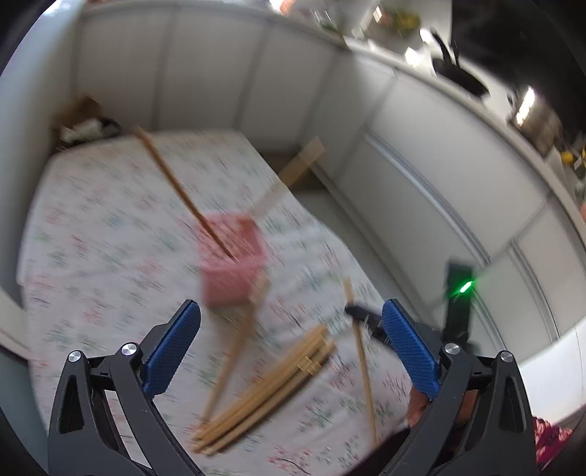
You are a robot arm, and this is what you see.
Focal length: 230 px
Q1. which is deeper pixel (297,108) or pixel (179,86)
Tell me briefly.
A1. Measured from the camera, the farther of pixel (297,108) and pixel (179,86) is pixel (297,108).

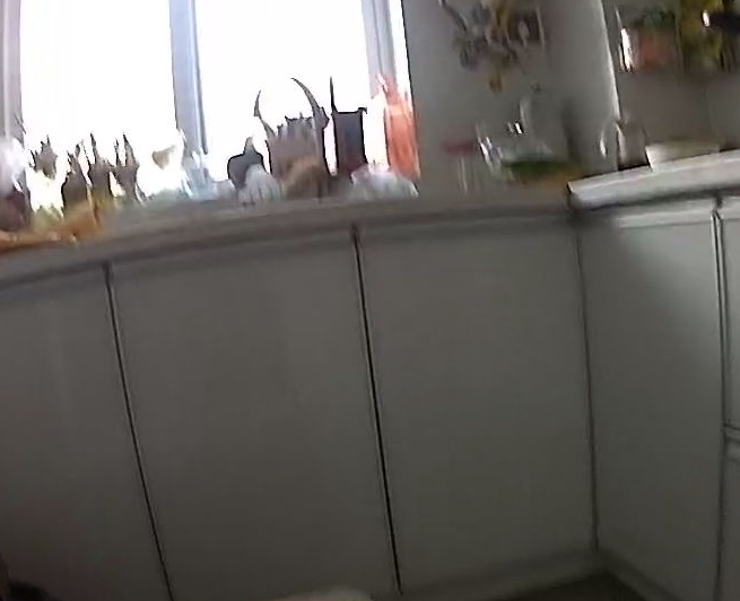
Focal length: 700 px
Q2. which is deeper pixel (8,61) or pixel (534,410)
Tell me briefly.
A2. Measured from the camera, the farther of pixel (8,61) and pixel (534,410) is pixel (8,61).

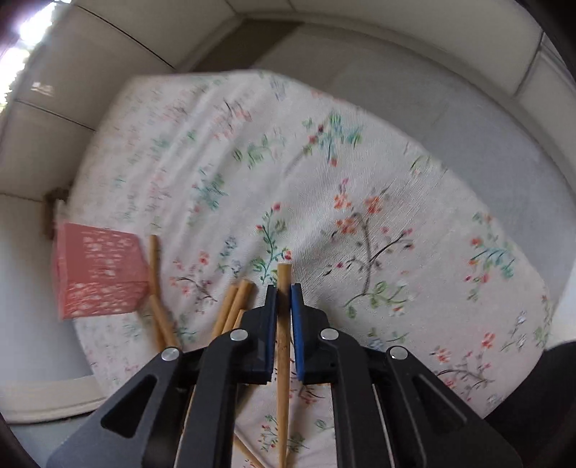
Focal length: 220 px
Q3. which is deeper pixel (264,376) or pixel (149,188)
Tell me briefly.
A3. Measured from the camera, the farther of pixel (264,376) and pixel (149,188) is pixel (149,188).

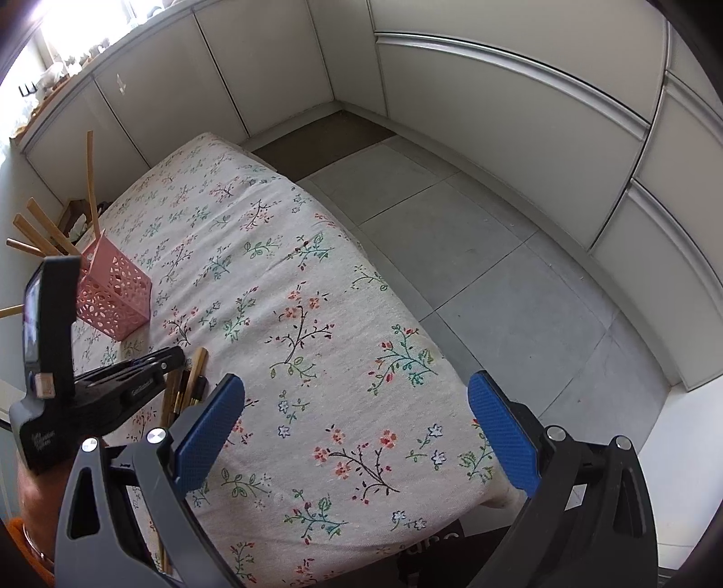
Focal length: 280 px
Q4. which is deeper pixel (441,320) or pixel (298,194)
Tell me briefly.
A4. Measured from the camera, the farther of pixel (441,320) and pixel (298,194) is pixel (441,320).

